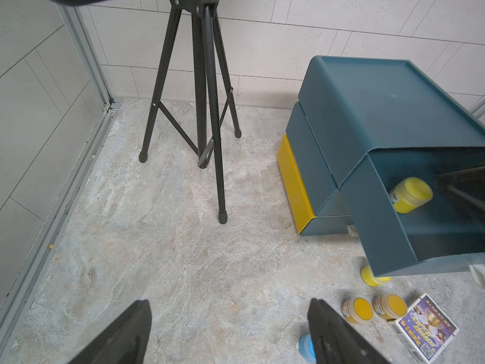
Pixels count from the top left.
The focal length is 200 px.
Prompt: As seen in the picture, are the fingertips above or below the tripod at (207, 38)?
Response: below

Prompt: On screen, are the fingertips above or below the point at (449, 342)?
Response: above

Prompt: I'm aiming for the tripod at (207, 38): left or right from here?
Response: left

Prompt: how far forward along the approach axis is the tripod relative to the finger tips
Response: 23.2 centimetres

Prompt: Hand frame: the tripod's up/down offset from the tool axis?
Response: 13.0 centimetres up

